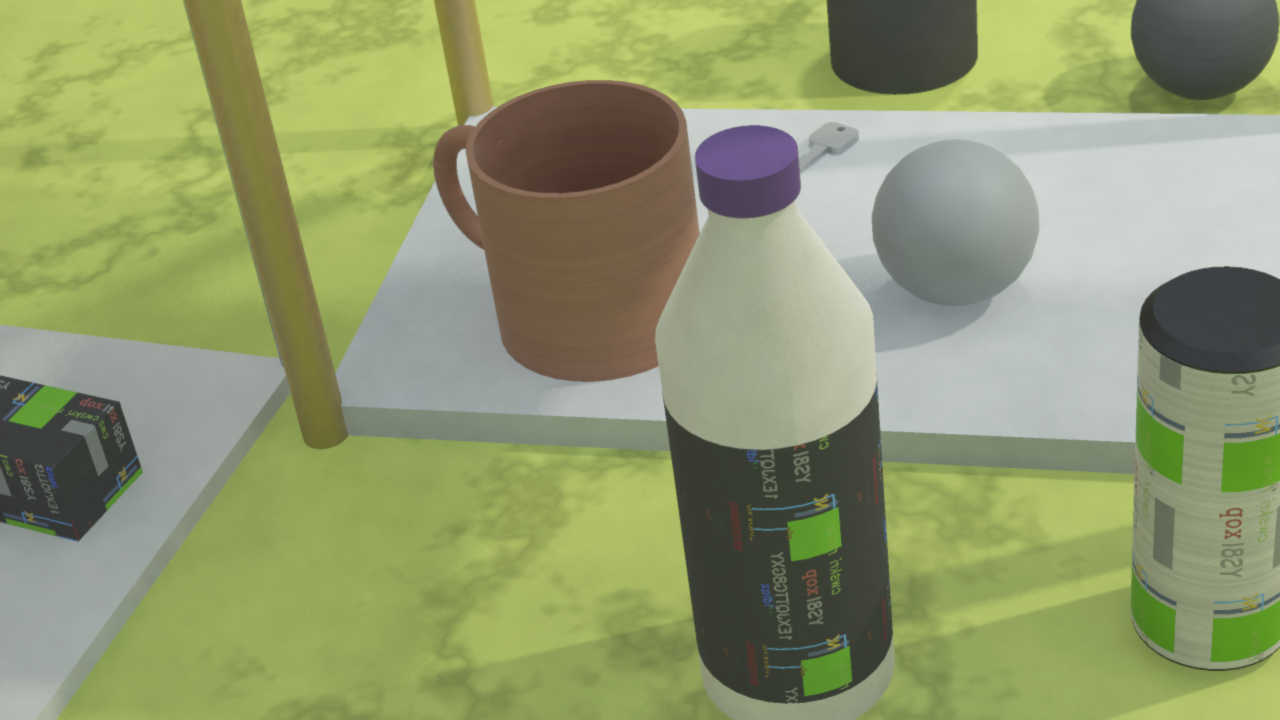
Distance from camera: which is greater, the can seen at (1208, 470) or the key seen at (828, 142)? Answer: the key
distance from camera to the mug seen at (584, 246)? Answer in millimeters. Answer: 825 mm
Compute the norm of the vector from the spot at (43, 65) to the mug seen at (584, 246). Answer in millimeters. Answer: 476 mm
Check whether the distance from the camera to the ball seen at (955, 222) is below 650 mm. (yes/no) Answer: no
